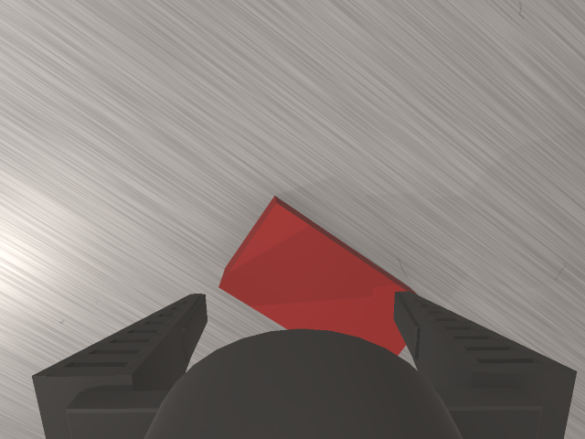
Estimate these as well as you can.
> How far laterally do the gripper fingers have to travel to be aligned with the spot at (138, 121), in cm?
6.7 centimeters to the left
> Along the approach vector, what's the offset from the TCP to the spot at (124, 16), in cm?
3.8 centimeters
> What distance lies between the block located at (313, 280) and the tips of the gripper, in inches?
0.5 inches
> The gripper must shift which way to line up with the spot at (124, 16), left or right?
left
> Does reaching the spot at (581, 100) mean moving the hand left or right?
right
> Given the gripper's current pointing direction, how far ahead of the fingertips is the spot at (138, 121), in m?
0.035 meters
